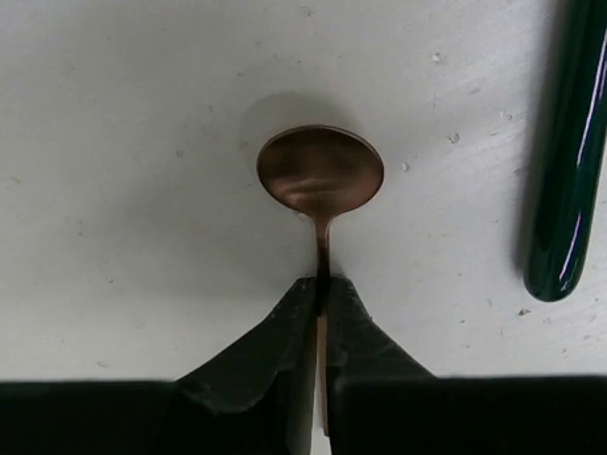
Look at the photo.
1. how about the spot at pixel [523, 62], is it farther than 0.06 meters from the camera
Yes
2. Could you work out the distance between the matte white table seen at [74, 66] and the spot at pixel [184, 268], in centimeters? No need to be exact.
6 centimeters
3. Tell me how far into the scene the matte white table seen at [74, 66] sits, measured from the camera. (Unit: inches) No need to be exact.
5 inches
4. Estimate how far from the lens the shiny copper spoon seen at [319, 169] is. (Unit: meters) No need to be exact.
0.12 meters
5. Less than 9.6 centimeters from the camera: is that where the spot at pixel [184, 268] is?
No
